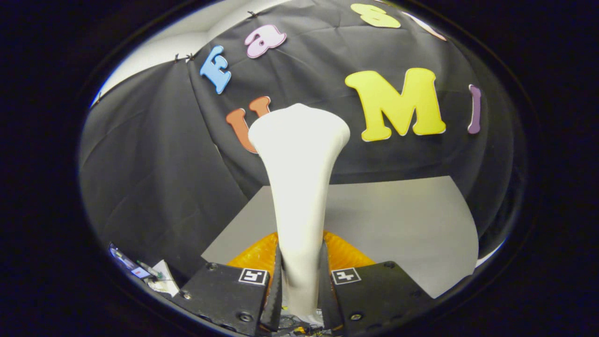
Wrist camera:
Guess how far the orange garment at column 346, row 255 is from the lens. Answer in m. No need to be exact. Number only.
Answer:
0.09
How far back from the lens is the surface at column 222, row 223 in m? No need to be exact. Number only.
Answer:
0.77
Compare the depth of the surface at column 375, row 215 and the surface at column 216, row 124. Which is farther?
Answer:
surface at column 216, row 124
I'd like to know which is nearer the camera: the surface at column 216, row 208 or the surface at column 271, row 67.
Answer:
surface at column 271, row 67
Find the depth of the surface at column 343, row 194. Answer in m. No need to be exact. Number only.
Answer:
0.34
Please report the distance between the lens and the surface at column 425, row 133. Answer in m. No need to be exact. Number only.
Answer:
0.39
